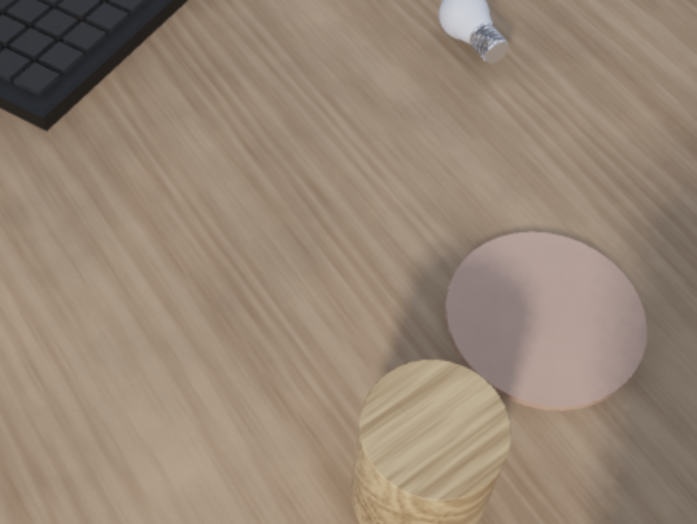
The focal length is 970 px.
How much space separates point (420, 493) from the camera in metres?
0.345

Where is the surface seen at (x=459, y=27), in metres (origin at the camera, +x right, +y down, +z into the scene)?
(0.064, -0.135, 0.553)

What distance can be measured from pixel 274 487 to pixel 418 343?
94 millimetres

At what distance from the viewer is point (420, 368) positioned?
0.374m

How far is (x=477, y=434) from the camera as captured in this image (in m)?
0.359

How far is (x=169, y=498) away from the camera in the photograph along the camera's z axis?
1.333ft

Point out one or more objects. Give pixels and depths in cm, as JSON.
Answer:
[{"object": "bulb", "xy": [473, 24], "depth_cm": 54.8}, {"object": "cylinder", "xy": [428, 456], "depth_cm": 35.4}]

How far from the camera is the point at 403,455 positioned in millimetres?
354

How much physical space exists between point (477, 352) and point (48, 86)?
0.260 meters

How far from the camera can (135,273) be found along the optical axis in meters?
0.468

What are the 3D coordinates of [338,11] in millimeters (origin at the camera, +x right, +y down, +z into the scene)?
(-6, -150, 581)

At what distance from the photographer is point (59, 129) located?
0.516 meters

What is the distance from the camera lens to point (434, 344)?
0.452 m
